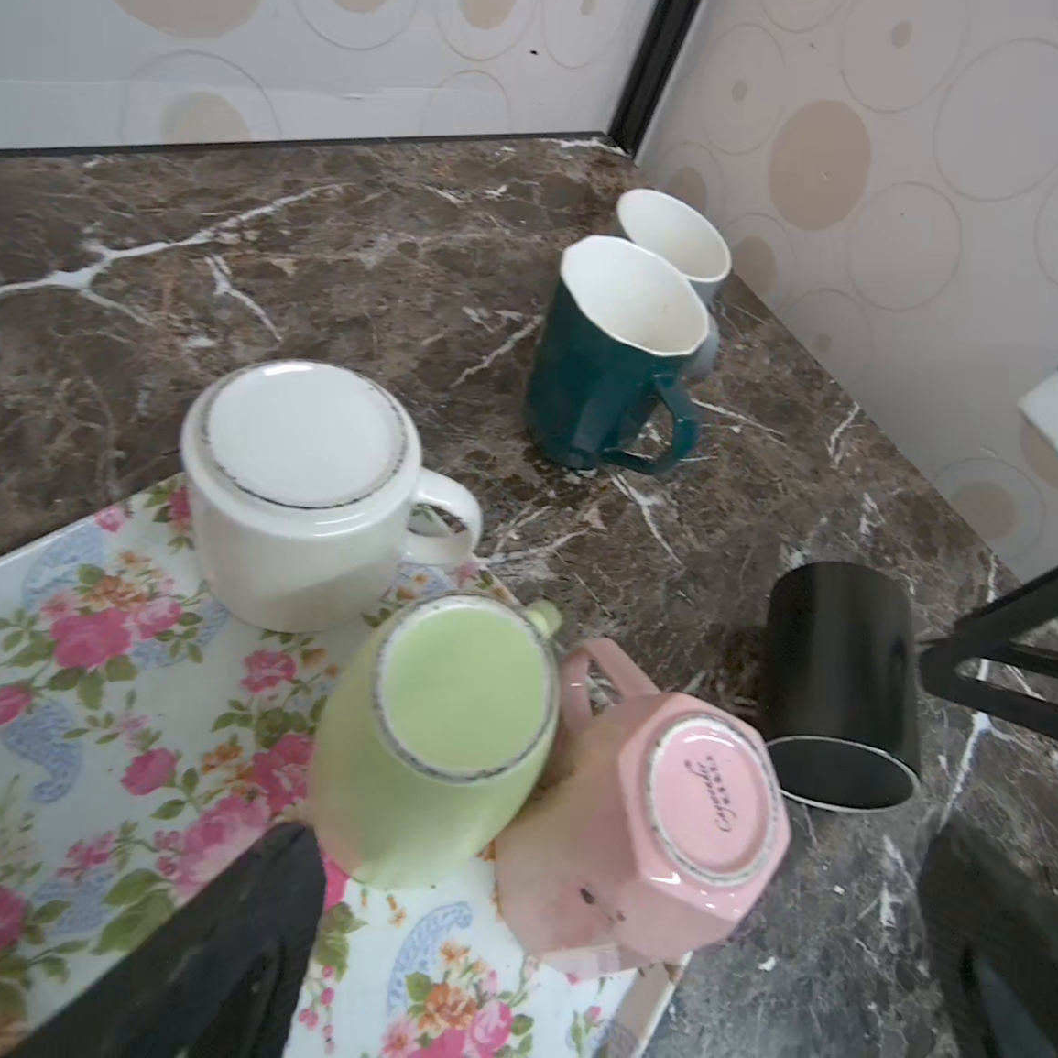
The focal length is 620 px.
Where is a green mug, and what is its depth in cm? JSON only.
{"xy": [435, 720], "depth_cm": 17.9}
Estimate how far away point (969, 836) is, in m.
0.087
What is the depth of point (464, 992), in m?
0.233
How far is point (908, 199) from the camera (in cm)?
55.5
